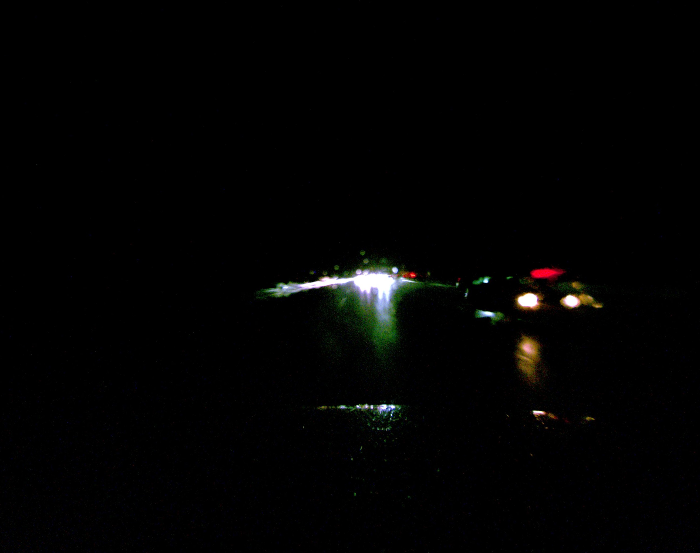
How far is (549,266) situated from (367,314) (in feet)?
184

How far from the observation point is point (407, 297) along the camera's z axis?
59.6ft

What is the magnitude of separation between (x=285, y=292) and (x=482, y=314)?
1404 cm

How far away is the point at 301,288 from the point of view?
79.9 feet

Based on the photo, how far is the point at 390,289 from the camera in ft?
90.4

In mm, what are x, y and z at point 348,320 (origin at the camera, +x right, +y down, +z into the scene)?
(-103, 1582, 9350)

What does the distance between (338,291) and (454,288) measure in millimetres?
17232

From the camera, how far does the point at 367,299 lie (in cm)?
1766

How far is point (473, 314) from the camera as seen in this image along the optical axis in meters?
9.39

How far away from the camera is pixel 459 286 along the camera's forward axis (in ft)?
36.3

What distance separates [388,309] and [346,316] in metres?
2.87

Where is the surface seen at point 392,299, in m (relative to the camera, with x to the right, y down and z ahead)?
(2.78, 1.40, 16.60)

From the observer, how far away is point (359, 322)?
29.5 ft

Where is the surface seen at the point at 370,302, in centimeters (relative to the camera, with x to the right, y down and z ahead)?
(122, 148, 1546)

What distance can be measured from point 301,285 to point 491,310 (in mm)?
19010

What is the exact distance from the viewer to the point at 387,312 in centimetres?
1143

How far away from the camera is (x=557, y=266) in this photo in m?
49.2
